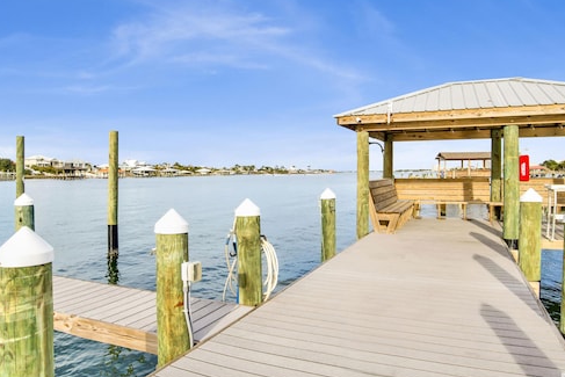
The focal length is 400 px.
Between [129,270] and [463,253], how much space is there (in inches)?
424

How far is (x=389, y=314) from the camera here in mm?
4470

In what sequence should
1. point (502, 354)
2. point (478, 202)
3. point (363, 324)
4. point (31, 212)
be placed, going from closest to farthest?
1. point (502, 354)
2. point (363, 324)
3. point (31, 212)
4. point (478, 202)

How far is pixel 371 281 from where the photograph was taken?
586 centimetres

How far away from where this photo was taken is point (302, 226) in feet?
83.6

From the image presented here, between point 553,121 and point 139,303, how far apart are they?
9156 millimetres

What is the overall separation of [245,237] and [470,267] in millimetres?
3918

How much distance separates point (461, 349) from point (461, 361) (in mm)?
244

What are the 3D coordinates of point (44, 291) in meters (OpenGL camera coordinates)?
(-1.57, -0.68, -2.57)

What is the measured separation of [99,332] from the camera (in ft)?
16.7

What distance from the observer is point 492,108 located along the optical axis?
28.0ft

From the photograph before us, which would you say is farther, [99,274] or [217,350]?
[99,274]

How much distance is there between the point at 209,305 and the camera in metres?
5.46

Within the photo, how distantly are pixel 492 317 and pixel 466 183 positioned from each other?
9631 millimetres

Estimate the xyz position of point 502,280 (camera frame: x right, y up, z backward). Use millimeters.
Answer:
(3192, -1327, -5931)

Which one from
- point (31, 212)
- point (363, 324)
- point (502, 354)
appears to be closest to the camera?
point (502, 354)

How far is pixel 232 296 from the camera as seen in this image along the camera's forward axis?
36.2 ft

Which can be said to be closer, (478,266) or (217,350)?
(217,350)

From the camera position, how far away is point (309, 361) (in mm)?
3329

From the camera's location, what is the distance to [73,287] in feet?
22.1

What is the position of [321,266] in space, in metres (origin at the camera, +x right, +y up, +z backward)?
(0.66, -1.32, -6.79)

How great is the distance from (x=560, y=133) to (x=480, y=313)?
1043 cm

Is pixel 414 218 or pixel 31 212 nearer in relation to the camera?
pixel 31 212
